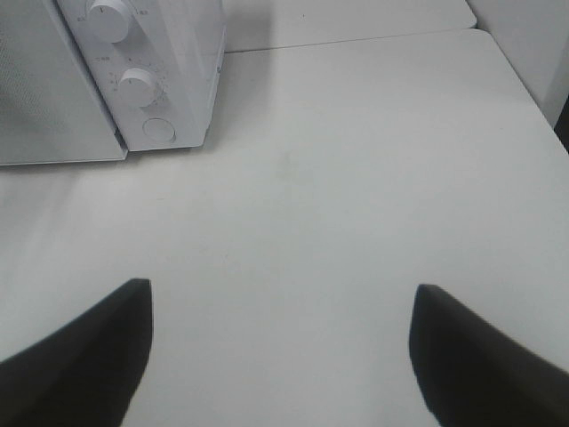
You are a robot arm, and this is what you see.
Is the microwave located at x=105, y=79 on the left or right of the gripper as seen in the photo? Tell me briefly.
Hmm, left.

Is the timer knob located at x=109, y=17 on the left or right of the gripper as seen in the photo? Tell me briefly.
Hmm, left.

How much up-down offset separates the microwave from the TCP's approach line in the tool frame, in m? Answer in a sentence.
The microwave is 0.021 m up.

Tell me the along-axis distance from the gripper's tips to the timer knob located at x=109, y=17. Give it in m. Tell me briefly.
0.340 m ahead.

